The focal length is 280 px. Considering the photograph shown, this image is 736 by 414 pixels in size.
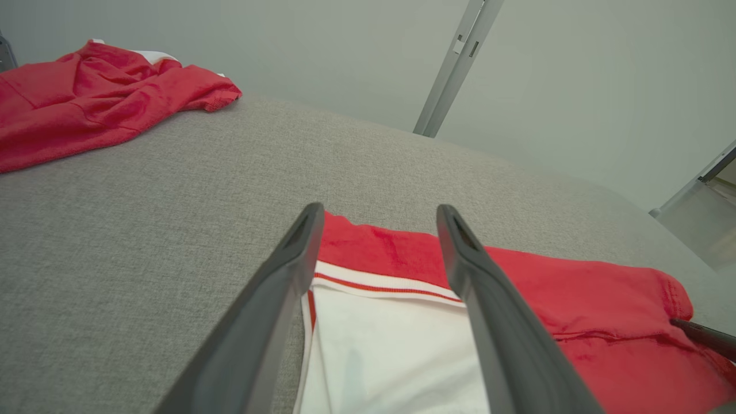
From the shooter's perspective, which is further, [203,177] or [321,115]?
[321,115]

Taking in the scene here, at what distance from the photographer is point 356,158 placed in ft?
1.06

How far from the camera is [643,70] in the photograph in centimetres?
69.9

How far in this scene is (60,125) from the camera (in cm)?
19.3

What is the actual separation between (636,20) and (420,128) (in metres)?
0.57

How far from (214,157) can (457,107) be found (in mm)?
660

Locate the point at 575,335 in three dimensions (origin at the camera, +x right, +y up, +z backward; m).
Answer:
(0.162, -0.108, -0.212)

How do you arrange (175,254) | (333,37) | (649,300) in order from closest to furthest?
(175,254)
(649,300)
(333,37)

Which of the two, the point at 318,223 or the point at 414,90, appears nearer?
the point at 318,223

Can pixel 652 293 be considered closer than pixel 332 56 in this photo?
Yes

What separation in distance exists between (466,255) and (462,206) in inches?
9.67

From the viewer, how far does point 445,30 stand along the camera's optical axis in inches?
24.61

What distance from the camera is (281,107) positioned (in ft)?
1.24

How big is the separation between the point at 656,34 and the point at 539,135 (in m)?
0.35

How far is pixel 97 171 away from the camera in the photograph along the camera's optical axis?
0.20 m

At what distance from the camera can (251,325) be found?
2.44 inches

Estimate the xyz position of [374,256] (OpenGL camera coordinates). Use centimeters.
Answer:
(0.5, -4.3, -20.5)

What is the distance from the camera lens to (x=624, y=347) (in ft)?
0.73

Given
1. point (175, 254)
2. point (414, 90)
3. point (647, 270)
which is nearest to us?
point (175, 254)

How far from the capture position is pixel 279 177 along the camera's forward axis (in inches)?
10.06

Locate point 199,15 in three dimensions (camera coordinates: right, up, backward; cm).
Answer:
(-35.5, 38.5, -57.2)

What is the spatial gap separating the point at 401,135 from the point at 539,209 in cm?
21.6

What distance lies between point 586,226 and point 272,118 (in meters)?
0.44
